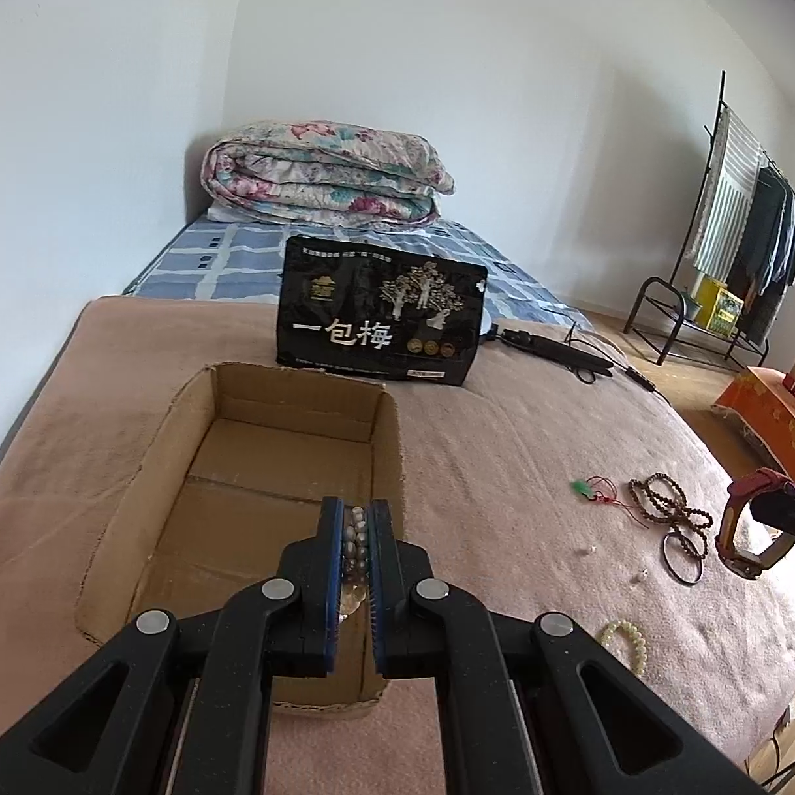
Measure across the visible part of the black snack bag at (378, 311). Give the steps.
True size ≈ 23.2 cm
Edges: (280, 299), (480, 324)
Apparent size = √((480 - 280)² + (324 - 299)²) = 202 px
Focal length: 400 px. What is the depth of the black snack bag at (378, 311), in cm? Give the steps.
Distance from the camera = focal length × true size / apparent size = 400 × 23.2 / 202 = 45.9 cm
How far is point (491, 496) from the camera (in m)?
0.354
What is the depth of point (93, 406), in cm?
35.9
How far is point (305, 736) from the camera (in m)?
0.178
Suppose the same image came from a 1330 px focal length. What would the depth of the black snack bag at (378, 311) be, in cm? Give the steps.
Distance from the camera = focal length × true size / apparent size = 1330 × 23.2 / 202 = 152.8 cm
